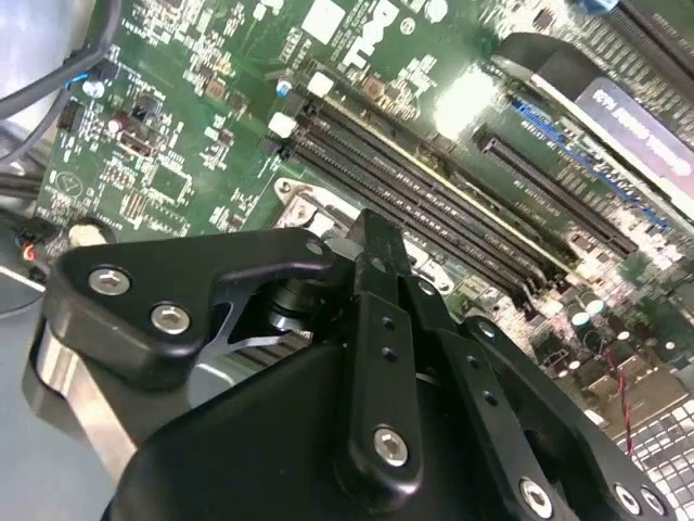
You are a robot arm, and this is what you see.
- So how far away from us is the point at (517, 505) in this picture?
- Measured from the camera, the point at (517, 505) is 6.1 centimetres away.
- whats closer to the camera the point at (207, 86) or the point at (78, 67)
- Between the point at (78, 67) and the point at (207, 86), the nearer to the camera turns out to be the point at (78, 67).
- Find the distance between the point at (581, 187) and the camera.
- From the lens, the point at (581, 187) is about 19.0 centimetres away.
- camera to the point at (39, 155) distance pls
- In this image, the depth of the point at (39, 155) is roughly 21.1 centimetres.
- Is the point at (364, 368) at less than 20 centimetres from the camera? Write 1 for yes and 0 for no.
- 1
